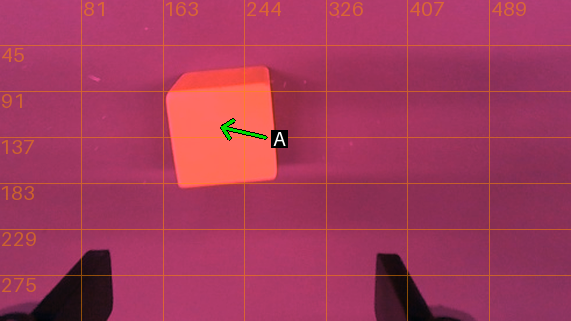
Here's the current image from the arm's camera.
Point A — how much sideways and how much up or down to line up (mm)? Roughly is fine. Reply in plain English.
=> Translate 15 millimeters to the left and 40 millimeters up.
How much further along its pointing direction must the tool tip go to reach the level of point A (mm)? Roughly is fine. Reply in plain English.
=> Still 58 millimeters.
